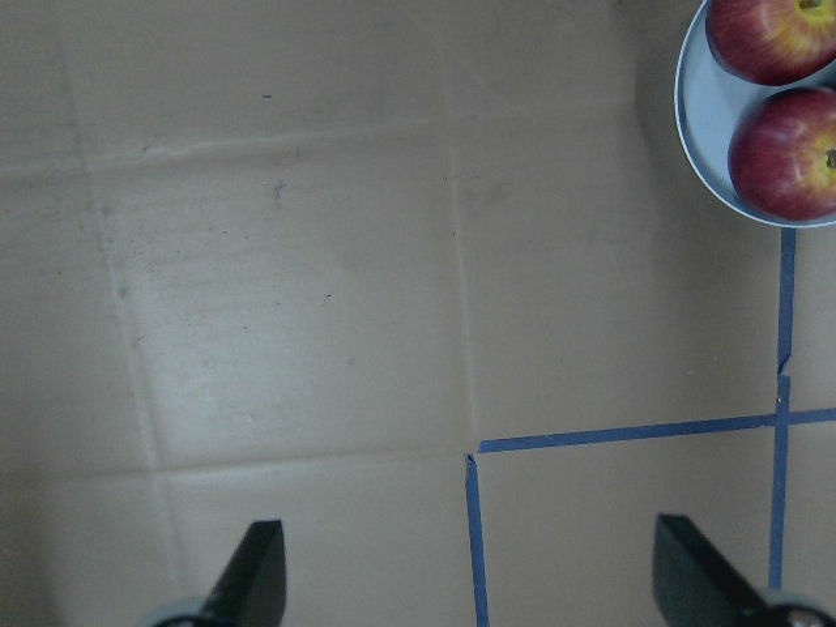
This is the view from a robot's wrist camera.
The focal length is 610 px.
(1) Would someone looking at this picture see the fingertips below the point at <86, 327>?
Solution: Yes.
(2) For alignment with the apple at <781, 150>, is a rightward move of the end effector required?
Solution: yes
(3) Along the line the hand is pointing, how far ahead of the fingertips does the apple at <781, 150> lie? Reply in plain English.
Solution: The apple at <781, 150> is 0.206 m ahead.
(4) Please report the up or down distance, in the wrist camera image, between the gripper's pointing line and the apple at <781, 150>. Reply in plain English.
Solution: Offset is 0.133 m up.
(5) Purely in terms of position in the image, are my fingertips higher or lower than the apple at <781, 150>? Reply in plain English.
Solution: In the image, the fingertips appear lower than the apple at <781, 150>.
